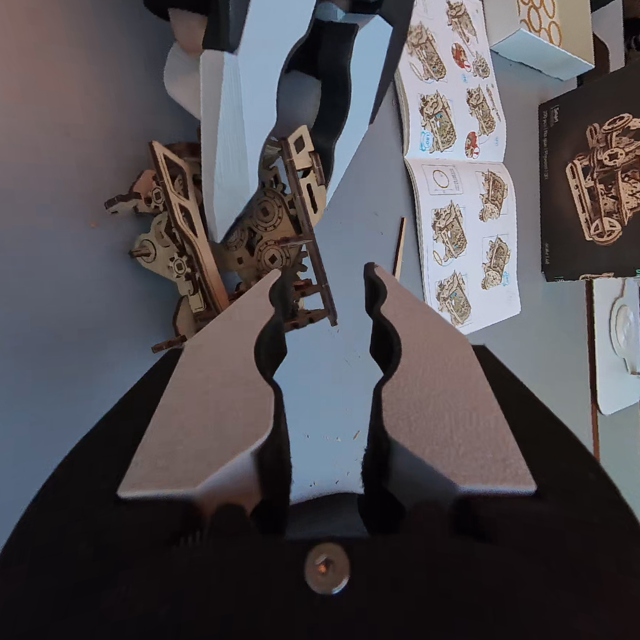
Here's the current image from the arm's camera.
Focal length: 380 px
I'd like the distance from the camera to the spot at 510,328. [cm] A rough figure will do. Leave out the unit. 37
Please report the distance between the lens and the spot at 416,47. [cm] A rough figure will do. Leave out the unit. 29
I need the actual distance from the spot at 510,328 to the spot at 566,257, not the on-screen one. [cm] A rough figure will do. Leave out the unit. 10
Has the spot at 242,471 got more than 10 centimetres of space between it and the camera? No
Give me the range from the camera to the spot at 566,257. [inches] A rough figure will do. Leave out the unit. 15
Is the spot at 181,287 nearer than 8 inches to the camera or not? Yes
